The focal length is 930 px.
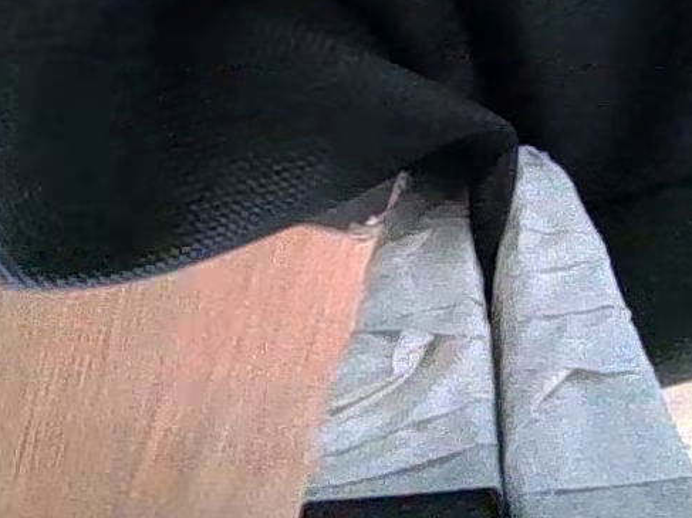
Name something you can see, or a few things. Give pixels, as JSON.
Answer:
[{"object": "black fabric", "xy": [68, 14]}]

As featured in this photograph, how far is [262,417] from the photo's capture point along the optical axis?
0.561m

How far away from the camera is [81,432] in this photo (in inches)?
20.00

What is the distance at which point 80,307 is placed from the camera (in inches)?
18.10

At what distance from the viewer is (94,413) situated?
1.654 ft

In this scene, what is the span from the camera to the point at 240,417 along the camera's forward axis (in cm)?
55.3

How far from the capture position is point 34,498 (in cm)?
52.0

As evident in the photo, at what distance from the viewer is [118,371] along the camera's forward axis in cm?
49.5
